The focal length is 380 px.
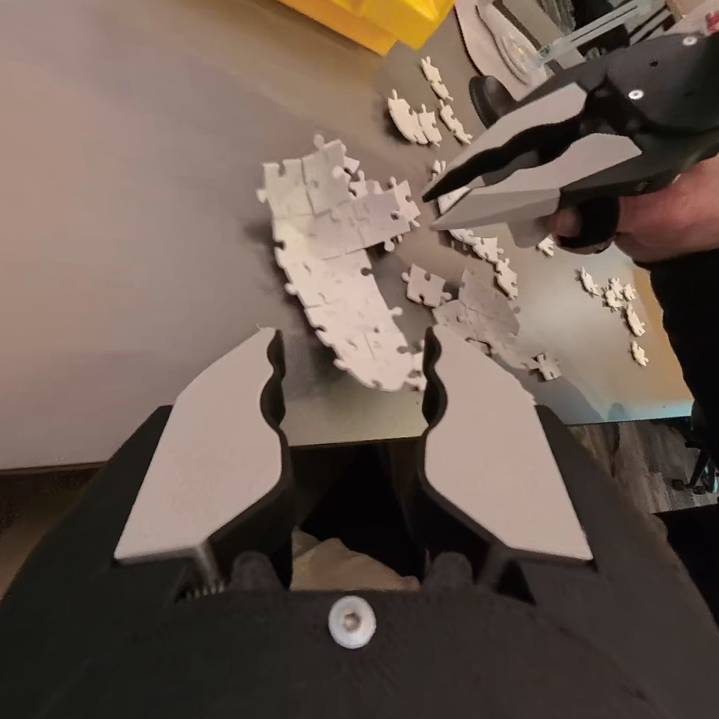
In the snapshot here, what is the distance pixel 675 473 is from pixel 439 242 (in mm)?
2944

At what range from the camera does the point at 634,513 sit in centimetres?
6.7

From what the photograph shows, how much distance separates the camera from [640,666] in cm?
4.9

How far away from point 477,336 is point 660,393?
383 mm

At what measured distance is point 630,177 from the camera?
185mm

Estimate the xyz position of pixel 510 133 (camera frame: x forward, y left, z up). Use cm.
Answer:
(21.9, -8.7, 13.0)

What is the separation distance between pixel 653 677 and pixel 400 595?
3.2cm

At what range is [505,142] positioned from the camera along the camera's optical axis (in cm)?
21.8

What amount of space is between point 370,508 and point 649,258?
1.000ft

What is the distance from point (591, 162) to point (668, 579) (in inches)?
8.00

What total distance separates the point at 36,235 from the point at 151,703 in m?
0.163

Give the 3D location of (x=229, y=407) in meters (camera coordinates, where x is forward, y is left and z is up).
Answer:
(0.089, 0.031, -0.011)

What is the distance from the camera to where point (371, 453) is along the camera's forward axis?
1.311ft

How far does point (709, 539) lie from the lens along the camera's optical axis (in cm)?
29.8

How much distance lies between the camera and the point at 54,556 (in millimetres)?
59

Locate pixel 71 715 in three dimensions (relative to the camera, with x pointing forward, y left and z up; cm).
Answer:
(4.1, 3.2, -3.9)

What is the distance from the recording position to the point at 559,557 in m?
0.060

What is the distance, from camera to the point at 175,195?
0.581 feet
